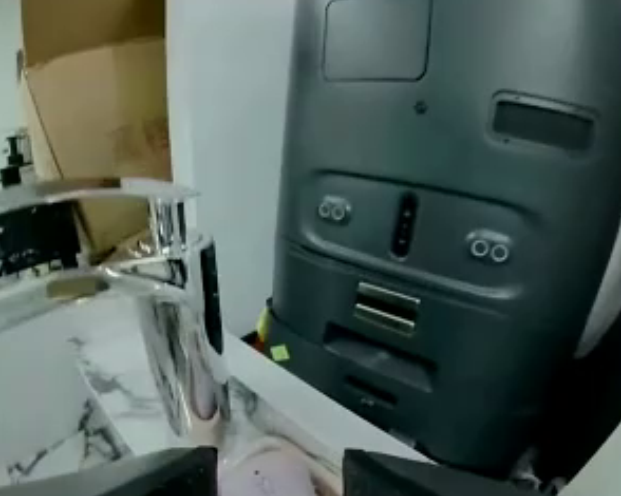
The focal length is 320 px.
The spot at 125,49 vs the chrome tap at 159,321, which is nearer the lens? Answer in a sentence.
It looks like the chrome tap at 159,321 is nearer.
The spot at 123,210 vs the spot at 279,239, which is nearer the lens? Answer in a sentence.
It looks like the spot at 279,239 is nearer.
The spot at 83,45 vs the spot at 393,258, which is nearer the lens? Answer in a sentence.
It looks like the spot at 393,258 is nearer.
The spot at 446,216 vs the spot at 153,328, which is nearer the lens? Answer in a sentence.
It looks like the spot at 153,328 is nearer.
